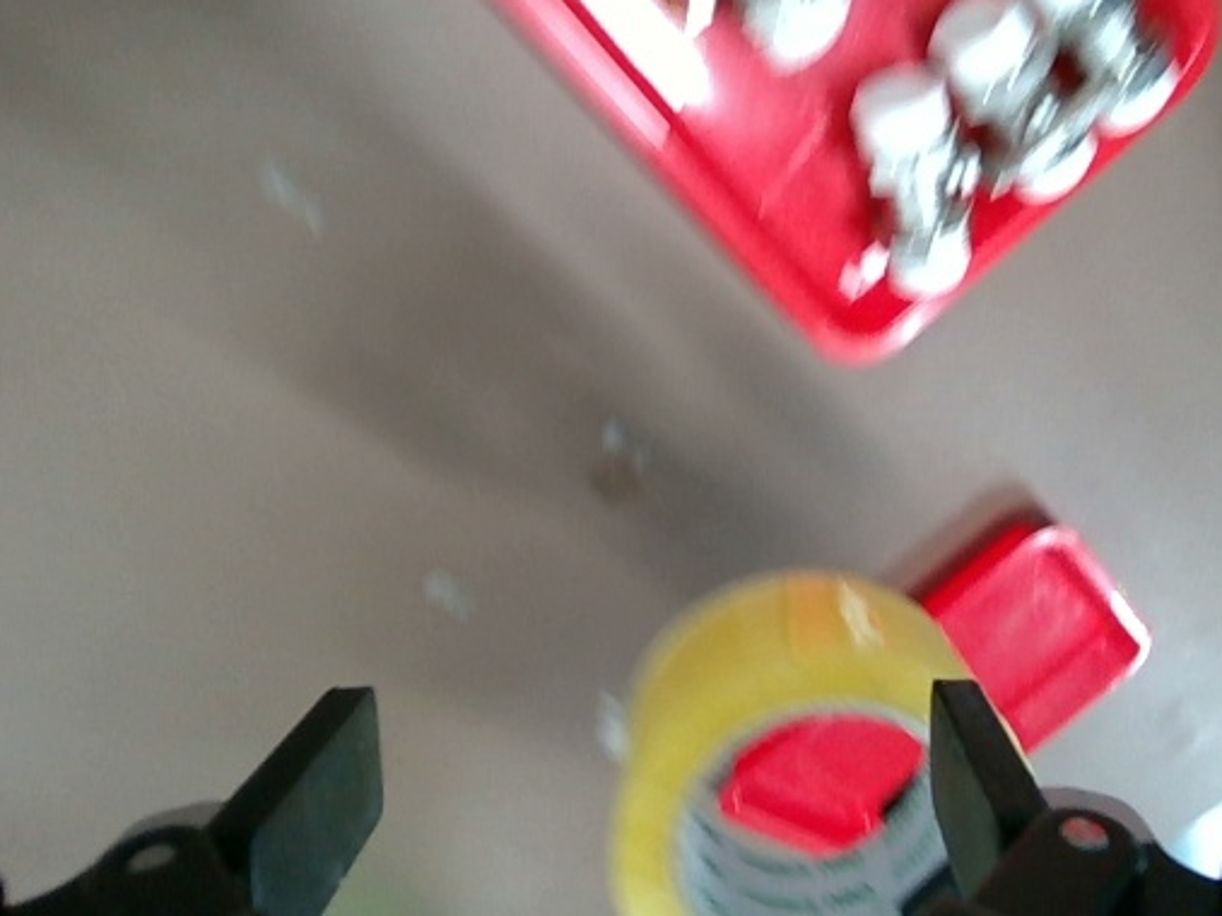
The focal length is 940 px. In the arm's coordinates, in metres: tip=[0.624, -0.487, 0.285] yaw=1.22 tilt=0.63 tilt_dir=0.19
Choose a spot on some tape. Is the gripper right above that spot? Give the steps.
Tape: at (784, 649)
Where the gripper would land: (444, 118)
Gap right in the image ~ 0.062 m
Gap up in the image ~ -0.112 m
Image right, in the arm's axes = (cos(yaw), sin(yaw)) = (cos(1.22), sin(1.22)) = (0.344, 0.939)
Image up, in the arm's axes = (-sin(yaw), cos(yaw)) = (-0.939, 0.344)
Move = gap right * image right + gap up * image up = 0.062 * (0.344, 0.939) + (-0.112) * (-0.939, 0.344) = (0.126, 0.020) m
Target = tip + move = (0.624, -0.487) + (0.126, 0.020) = (0.750, -0.467) m
Distance to move = sqrt(0.126**2 + 0.020**2) = 0.128 m
Lined up (within 0.02 m)? 0.128 >= 0.02, so no
